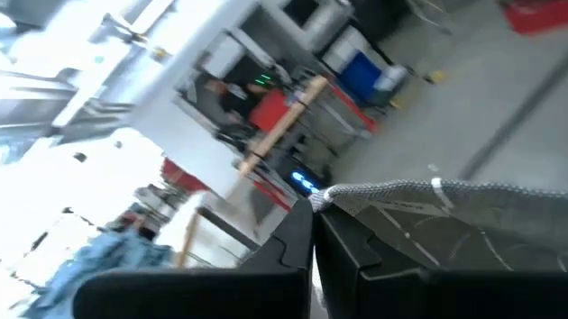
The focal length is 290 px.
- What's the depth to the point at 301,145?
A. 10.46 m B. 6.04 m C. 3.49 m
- C
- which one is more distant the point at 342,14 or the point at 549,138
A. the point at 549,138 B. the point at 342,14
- B
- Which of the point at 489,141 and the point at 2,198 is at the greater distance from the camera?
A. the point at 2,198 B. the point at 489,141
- A
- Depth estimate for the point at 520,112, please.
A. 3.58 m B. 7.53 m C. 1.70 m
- C
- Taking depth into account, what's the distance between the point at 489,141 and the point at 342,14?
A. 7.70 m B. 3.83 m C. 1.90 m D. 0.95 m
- C
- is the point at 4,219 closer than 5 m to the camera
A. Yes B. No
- A
